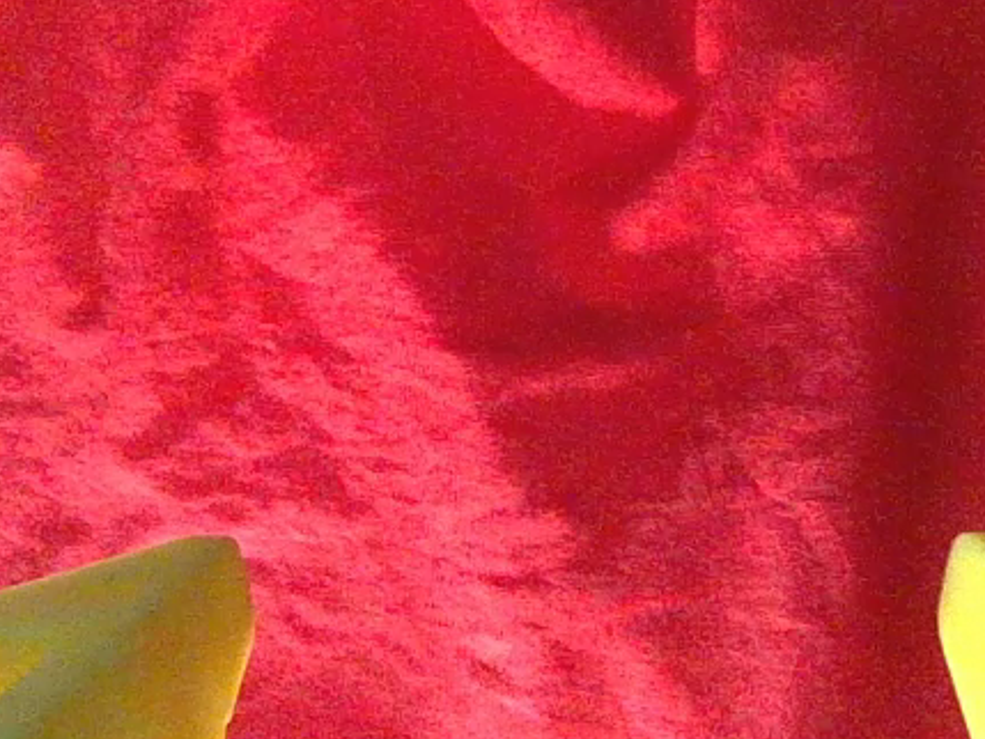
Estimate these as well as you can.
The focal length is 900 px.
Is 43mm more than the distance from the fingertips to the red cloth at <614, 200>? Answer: Nope
